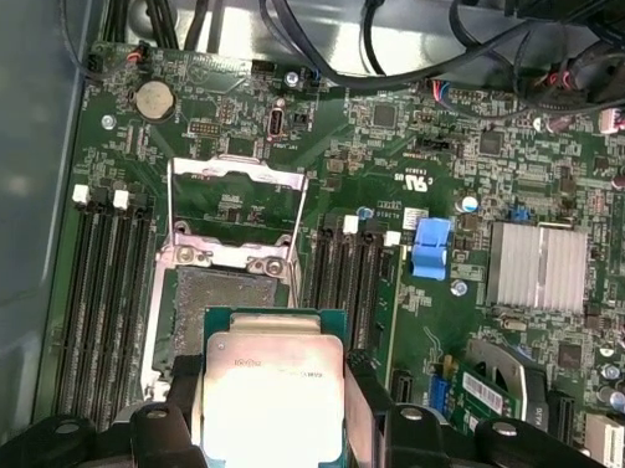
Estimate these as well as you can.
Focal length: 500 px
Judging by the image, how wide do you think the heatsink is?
Somewhere near 4.5 cm.

